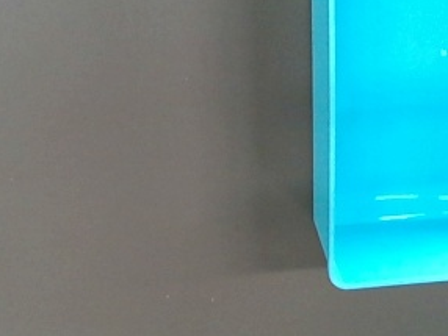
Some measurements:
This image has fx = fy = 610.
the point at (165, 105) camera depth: 52 cm
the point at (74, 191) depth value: 54 cm
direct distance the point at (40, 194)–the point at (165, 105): 14 cm
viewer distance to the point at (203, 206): 55 cm
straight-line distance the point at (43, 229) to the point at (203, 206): 15 cm
